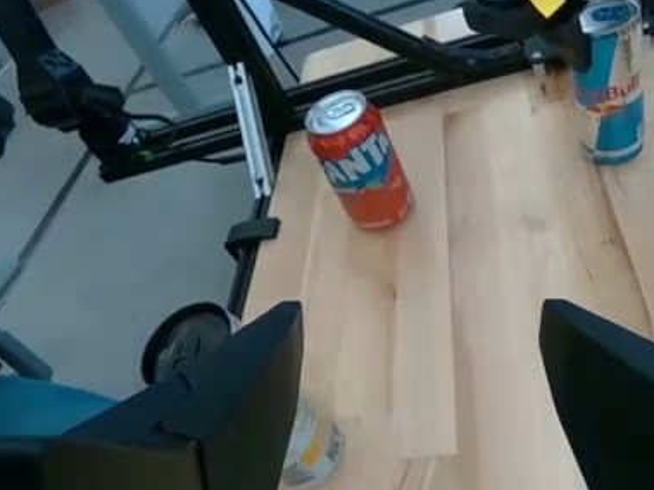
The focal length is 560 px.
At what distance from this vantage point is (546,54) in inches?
22.25

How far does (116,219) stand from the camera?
2.431 metres

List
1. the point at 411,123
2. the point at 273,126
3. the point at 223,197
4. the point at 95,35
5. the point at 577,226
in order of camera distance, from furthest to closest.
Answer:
the point at 95,35, the point at 223,197, the point at 273,126, the point at 411,123, the point at 577,226

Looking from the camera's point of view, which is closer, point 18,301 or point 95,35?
point 18,301

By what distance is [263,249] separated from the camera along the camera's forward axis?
1.908 feet

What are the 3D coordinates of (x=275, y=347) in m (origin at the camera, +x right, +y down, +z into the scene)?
(-0.007, 0.015, 0.084)

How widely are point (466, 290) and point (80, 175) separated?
2764mm

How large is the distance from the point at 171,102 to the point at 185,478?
2826mm

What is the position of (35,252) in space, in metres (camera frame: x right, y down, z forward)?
(-1.250, 0.030, 2.525)

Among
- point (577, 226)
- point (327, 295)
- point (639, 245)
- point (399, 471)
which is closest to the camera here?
point (399, 471)

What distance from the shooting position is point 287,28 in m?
3.044

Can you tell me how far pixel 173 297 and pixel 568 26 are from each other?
5.678ft

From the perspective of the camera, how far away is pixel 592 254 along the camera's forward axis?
416mm

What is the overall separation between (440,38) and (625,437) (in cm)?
70.5

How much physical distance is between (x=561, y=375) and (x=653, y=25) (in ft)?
1.920

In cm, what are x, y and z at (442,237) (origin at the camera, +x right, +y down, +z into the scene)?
(10.4, -0.7, 49.2)

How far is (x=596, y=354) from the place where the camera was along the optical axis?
0.267 feet

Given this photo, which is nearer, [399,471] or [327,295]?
[399,471]

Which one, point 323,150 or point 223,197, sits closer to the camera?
point 323,150

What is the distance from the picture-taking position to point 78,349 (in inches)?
77.59

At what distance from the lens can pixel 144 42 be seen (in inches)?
98.52

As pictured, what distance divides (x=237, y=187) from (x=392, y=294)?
181.6cm

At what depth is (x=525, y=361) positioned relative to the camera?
1.266 feet
